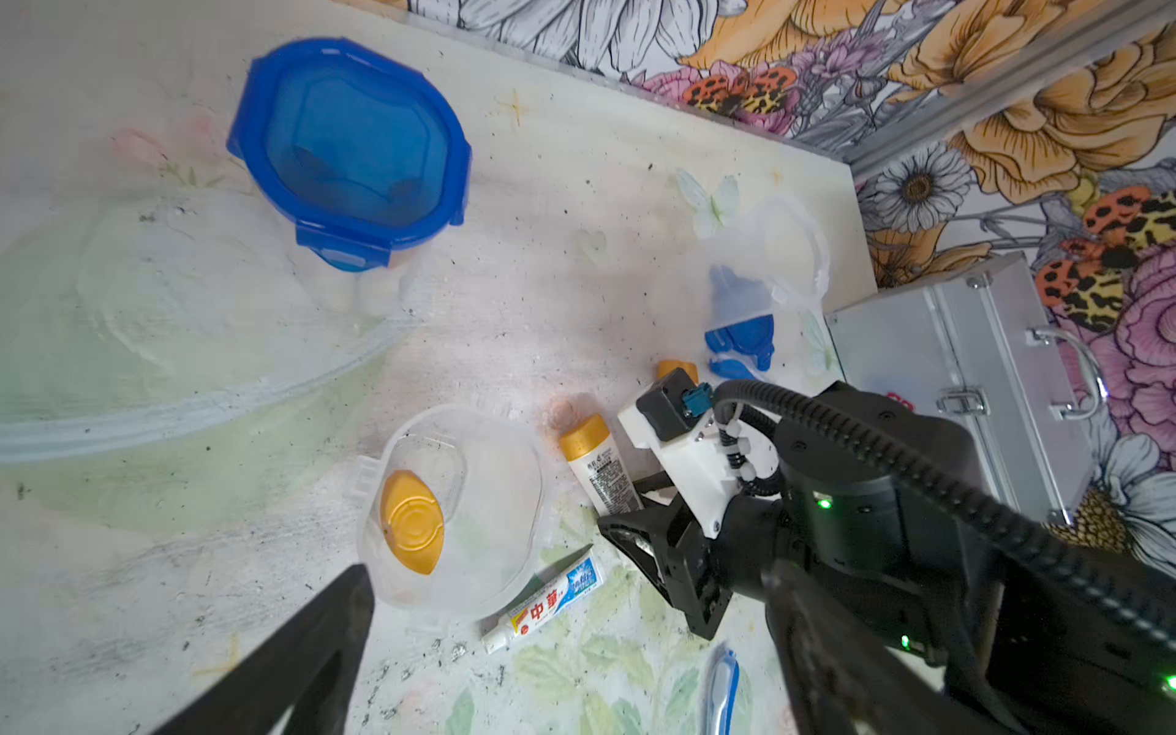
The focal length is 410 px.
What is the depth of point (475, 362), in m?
0.32
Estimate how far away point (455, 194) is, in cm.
18.4
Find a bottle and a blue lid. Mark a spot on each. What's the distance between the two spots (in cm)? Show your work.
Bottle: at (590, 445), depth ≈ 32.0 cm
Blue lid: at (345, 136), depth ≈ 16.6 cm
Difference across the image ≈ 18.1 cm
Depth difference = 32.0 - 16.6 = 15.4 cm
Total distance = √(difference across the image² + depth difference²) = √(18.1² + 15.4²) = 23.8 cm
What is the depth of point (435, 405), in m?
0.30
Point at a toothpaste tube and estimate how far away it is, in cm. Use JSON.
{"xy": [582, 577], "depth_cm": 32.0}
